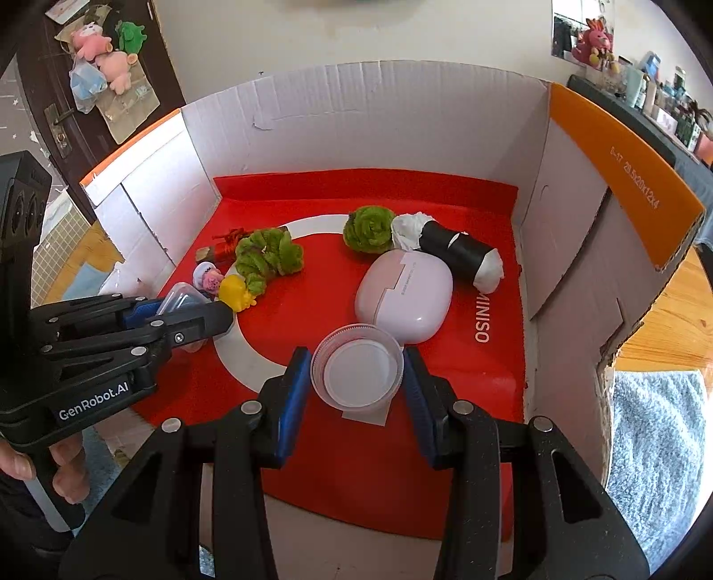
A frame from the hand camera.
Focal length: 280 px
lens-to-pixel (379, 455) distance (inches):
3.6
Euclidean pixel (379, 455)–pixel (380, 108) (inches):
6.7
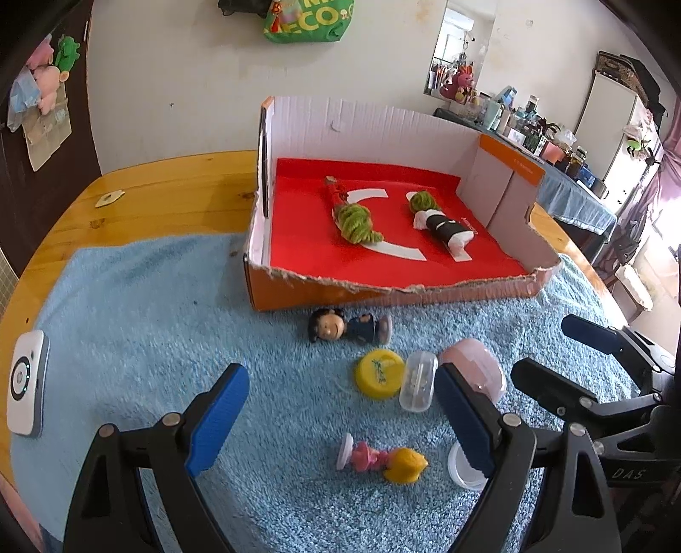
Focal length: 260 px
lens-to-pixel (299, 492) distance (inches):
3.9
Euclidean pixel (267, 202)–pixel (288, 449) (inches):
7.7
